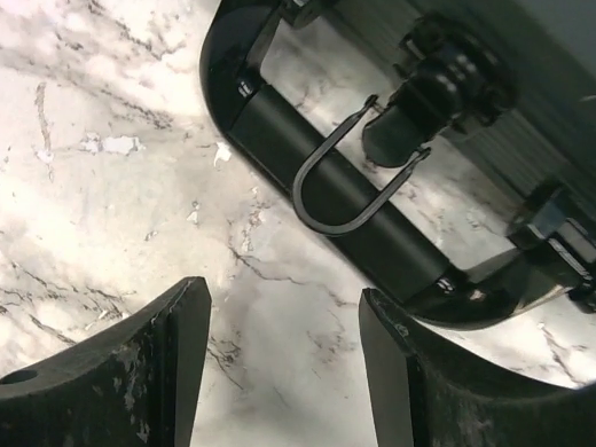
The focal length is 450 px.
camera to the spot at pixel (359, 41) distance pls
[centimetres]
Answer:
16 cm
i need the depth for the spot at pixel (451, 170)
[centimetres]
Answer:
17 cm
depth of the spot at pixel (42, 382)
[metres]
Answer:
0.07 m
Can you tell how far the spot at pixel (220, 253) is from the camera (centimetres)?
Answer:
18 cm
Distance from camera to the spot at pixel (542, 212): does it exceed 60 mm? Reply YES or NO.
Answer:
YES
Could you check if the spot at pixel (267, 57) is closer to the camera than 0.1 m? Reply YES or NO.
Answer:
NO
